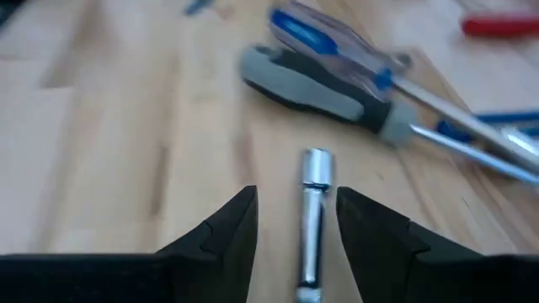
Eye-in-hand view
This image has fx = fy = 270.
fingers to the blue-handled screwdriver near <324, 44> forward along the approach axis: 8 centimetres
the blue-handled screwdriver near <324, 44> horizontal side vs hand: right
